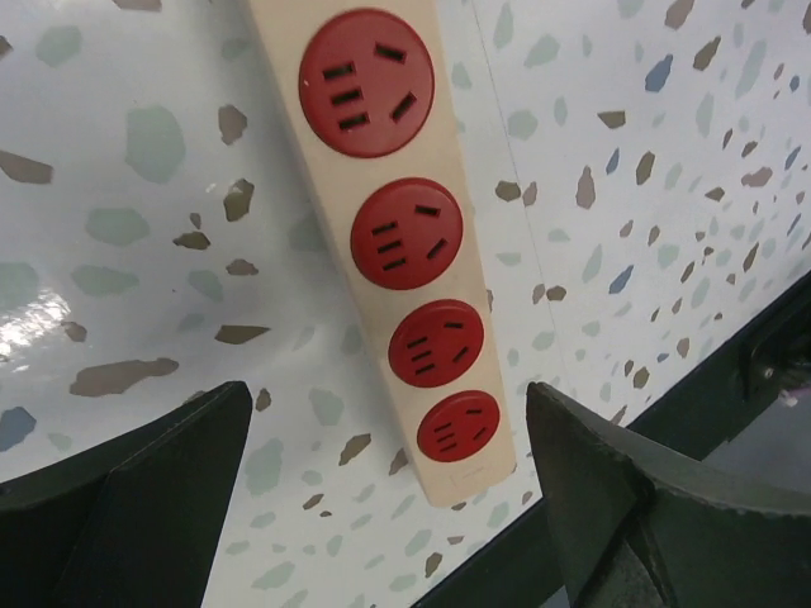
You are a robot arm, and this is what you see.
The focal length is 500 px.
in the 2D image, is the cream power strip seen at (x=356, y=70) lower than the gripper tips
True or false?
false
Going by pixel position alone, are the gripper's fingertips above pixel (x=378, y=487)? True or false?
true
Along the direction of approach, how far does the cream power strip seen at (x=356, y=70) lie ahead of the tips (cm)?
about 4.7 cm
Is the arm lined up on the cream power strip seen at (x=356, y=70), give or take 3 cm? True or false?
false
